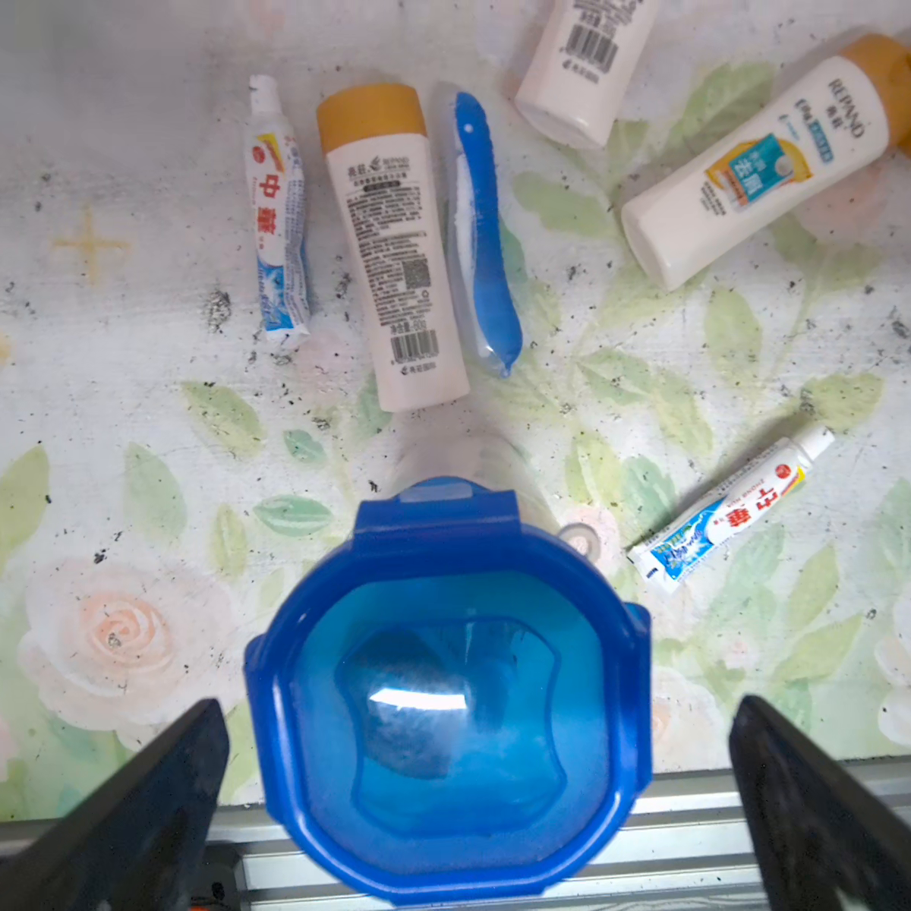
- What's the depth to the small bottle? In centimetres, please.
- 20.2 cm
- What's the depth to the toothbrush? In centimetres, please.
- 21.3 cm
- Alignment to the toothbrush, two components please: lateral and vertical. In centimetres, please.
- left 0.1 cm, up 6.6 cm
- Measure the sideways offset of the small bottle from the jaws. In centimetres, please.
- left 3.7 cm
